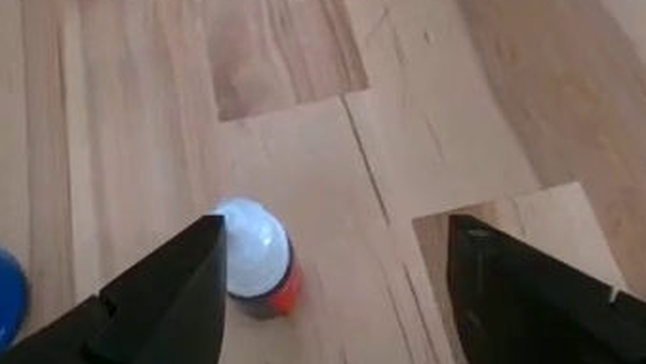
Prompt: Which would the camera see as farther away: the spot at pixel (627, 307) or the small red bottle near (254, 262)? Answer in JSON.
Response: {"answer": "small red bottle near (254, 262)"}

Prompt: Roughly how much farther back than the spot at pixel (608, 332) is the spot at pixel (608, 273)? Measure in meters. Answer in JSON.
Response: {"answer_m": 0.086}

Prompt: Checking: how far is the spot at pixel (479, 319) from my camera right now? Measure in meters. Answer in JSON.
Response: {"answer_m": 0.094}

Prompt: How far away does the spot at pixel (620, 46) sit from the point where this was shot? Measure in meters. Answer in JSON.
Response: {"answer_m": 0.175}

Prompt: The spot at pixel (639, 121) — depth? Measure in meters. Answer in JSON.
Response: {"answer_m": 0.167}

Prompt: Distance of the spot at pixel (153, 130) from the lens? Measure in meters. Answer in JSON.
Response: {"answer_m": 0.173}

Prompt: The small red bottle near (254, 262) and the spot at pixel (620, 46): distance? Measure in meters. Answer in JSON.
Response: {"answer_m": 0.123}

